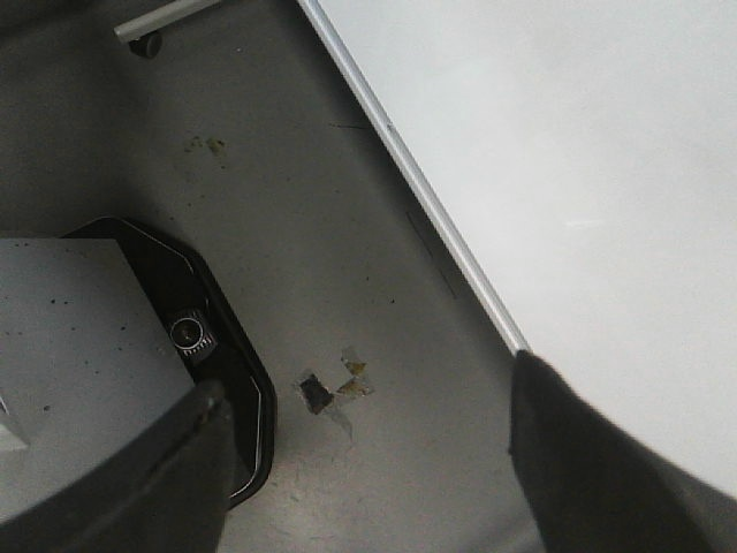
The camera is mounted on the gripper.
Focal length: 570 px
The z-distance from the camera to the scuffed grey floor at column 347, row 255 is 43.0 in.
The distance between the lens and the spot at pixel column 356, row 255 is 43.0 in.
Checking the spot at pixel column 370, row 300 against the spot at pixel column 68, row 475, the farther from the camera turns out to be the spot at pixel column 370, row 300.
